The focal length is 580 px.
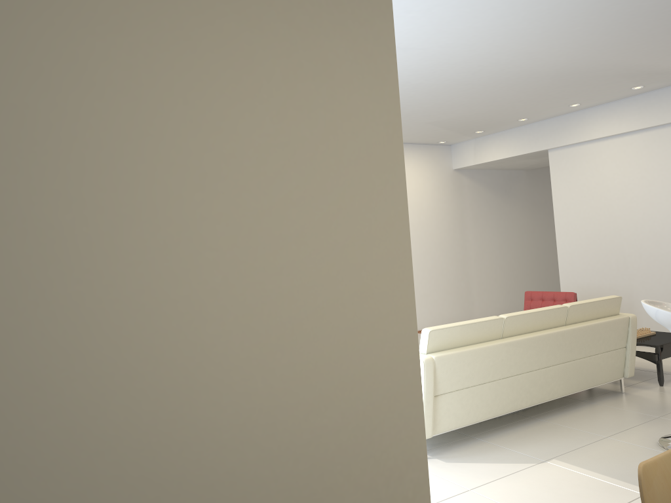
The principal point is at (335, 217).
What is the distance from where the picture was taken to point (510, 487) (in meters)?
3.58

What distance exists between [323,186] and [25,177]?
879 mm

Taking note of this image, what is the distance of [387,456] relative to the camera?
198cm

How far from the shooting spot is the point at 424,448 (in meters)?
2.07

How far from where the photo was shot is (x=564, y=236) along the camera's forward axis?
837 centimetres

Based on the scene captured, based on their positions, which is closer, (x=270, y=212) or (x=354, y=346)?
(x=270, y=212)

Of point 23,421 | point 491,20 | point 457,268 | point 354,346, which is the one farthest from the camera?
point 457,268

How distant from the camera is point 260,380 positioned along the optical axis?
5.78ft

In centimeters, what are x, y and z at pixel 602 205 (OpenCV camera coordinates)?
(361, -15, 785)

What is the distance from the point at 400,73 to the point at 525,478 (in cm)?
368

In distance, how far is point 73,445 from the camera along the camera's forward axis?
4.87 ft

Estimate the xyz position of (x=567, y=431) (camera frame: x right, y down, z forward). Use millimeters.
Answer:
(1796, 1665, 4497)

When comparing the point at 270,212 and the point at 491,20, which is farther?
the point at 491,20

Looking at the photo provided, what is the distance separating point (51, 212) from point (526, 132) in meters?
8.24

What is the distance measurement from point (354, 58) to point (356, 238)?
0.64 m

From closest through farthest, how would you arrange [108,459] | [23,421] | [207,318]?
[23,421]
[108,459]
[207,318]

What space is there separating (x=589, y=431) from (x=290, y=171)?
3788 millimetres

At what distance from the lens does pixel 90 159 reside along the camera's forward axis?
1558 mm

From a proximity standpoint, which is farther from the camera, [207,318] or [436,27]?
[436,27]

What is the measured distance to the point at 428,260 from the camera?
31.8ft

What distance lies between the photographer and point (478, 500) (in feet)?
11.3

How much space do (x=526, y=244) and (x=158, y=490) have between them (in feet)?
33.7

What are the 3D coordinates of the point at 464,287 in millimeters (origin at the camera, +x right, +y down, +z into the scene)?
(2236, 1226, 10073)
